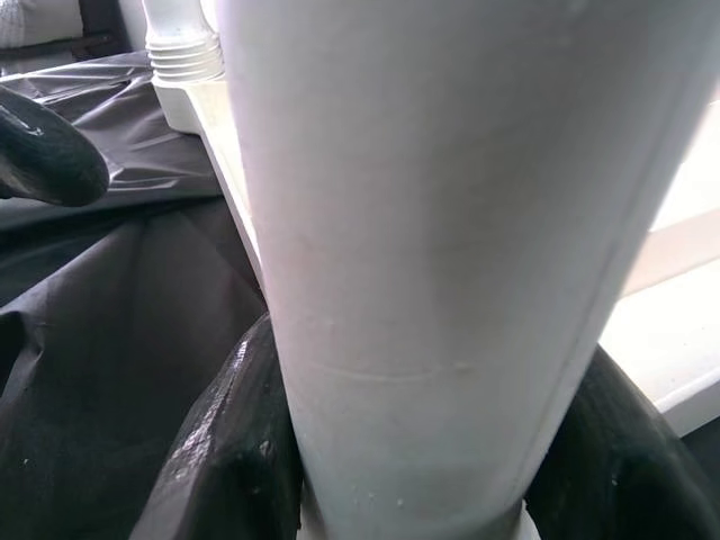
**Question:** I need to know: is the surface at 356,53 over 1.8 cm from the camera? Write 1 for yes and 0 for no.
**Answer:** 1

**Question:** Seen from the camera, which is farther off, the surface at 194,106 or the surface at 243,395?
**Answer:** the surface at 194,106

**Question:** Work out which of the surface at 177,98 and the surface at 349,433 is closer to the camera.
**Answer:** the surface at 349,433

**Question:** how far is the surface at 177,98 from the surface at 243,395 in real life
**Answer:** 29.7 cm

